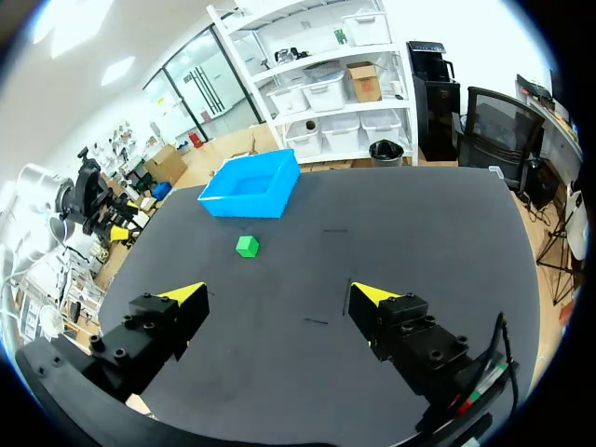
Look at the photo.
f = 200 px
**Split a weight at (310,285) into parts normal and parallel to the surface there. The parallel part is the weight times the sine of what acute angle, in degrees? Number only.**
0

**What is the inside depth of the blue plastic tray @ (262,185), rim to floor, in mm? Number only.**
67

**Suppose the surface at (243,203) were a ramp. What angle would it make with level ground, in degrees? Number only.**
86

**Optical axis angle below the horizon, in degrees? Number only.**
46

